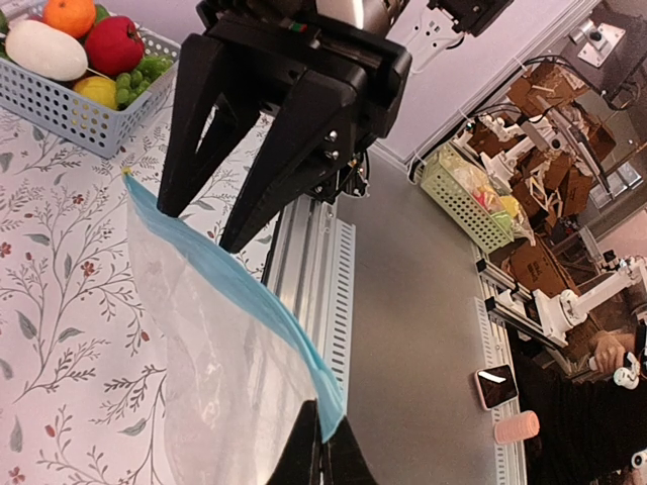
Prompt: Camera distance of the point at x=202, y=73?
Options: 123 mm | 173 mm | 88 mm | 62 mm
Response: 123 mm

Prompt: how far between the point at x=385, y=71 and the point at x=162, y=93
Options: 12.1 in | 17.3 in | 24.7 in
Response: 17.3 in

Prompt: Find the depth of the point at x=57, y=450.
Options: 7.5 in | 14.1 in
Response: 7.5 in

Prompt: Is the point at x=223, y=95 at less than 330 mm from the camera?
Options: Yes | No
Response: Yes

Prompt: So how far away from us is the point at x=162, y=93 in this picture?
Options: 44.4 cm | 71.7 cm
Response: 44.4 cm

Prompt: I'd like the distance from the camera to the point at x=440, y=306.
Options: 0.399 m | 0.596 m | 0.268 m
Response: 0.596 m

